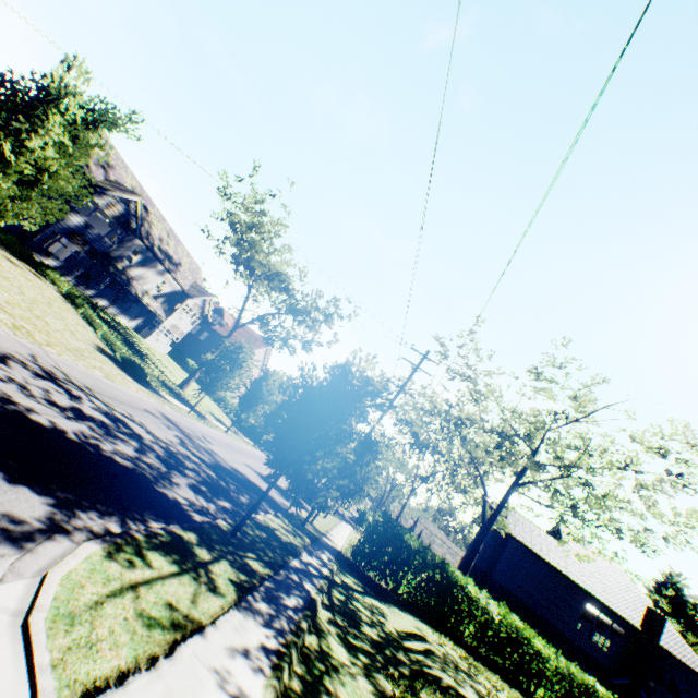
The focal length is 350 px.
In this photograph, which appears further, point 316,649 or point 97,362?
point 97,362

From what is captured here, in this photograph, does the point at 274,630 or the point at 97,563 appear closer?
the point at 97,563

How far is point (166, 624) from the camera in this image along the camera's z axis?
15.5 ft

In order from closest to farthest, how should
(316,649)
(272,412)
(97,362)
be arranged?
(316,649) < (97,362) < (272,412)

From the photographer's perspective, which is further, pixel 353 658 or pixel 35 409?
pixel 353 658

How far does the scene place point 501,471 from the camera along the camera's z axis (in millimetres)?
22297

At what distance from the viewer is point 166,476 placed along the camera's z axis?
10203 mm

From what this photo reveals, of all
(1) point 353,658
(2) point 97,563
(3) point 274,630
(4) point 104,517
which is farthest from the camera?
(1) point 353,658

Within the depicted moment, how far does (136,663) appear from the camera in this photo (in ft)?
12.7

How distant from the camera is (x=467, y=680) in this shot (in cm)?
1176

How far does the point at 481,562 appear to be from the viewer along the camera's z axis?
89.2 feet

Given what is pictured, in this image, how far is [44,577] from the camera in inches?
159

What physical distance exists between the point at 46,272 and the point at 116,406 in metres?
17.9

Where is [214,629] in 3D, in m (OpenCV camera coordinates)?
(-2.08, 4.33, 5.38)

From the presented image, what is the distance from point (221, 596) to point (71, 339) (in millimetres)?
16495

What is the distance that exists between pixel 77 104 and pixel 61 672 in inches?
500

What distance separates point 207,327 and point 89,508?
50.6 m

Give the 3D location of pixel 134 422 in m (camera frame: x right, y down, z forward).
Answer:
(-7.80, 2.68, 12.70)

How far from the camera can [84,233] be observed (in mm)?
27156

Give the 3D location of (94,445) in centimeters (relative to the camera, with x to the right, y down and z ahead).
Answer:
(-617, 234, 845)

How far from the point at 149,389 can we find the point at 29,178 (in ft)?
44.4

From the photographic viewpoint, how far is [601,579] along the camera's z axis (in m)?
27.4

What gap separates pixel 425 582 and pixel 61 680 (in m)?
18.7
